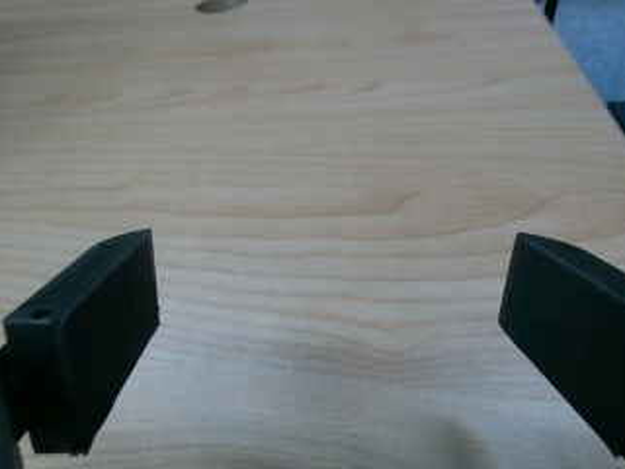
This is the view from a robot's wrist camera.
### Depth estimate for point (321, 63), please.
10.8 in

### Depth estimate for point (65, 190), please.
8.0 in

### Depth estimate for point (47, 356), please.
2.4 in

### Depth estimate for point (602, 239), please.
6.2 in

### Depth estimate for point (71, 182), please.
8.2 in

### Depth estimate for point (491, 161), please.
7.6 in

